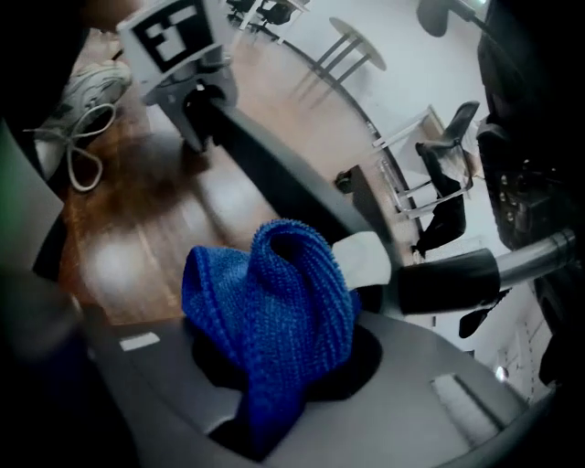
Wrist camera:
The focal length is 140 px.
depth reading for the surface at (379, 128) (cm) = 166.7
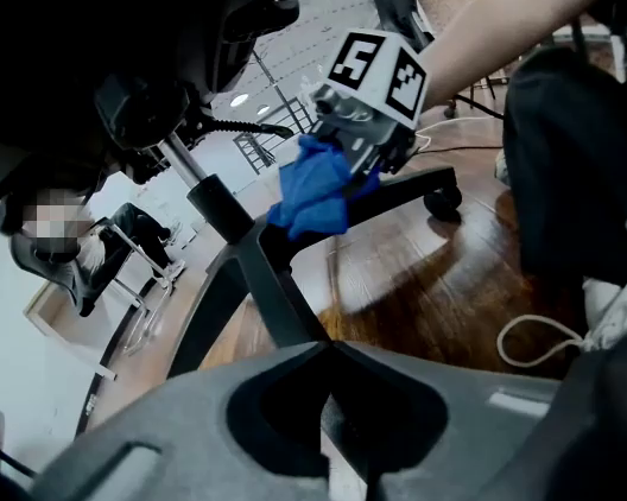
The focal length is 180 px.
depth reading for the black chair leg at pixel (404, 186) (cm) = 22.6
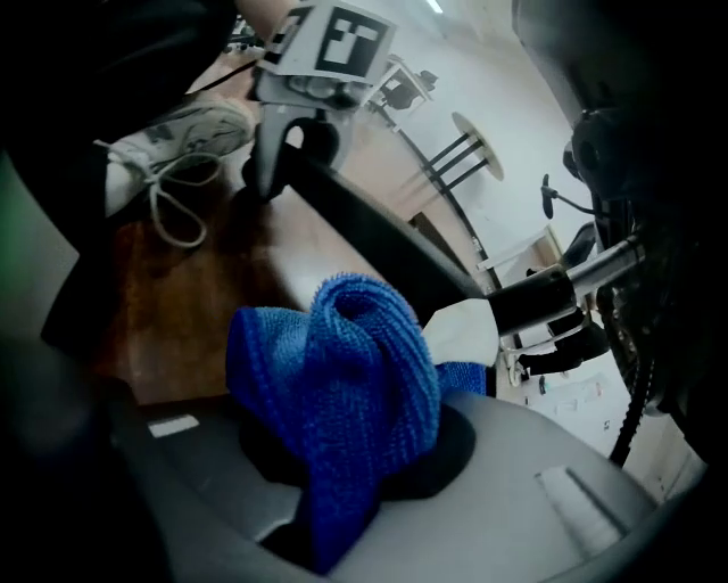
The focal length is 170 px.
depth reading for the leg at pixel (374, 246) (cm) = 16.0
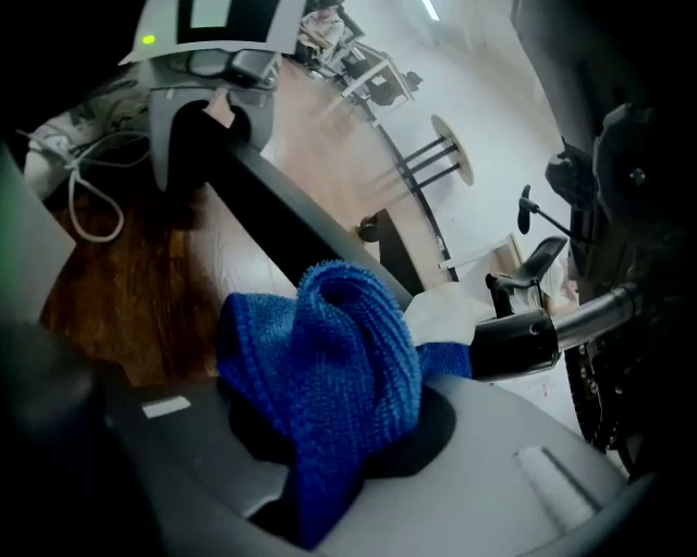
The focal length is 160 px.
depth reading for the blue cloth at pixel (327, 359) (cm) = 5.6
